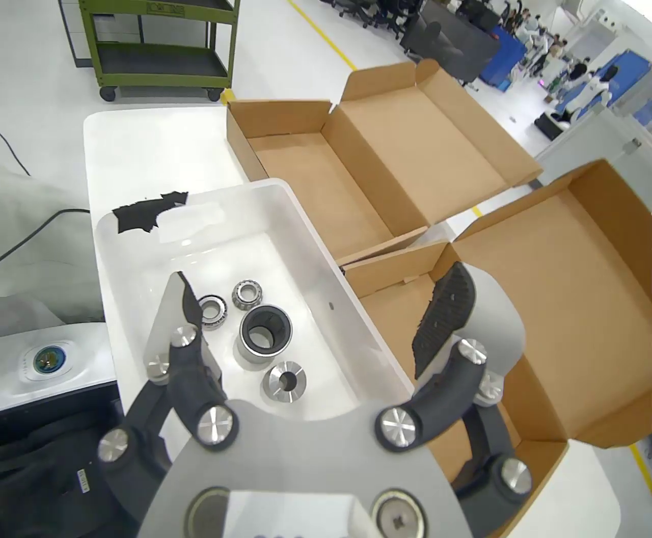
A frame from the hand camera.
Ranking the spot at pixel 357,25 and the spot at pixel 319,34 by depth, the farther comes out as the spot at pixel 357,25.
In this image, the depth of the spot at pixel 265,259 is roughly 13.6 inches.
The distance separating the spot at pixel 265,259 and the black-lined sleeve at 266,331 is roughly 3.9 inches.
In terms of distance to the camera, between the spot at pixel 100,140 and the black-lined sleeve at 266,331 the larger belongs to the spot at pixel 100,140.
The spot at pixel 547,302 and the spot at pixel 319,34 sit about 112.8 inches from each other.
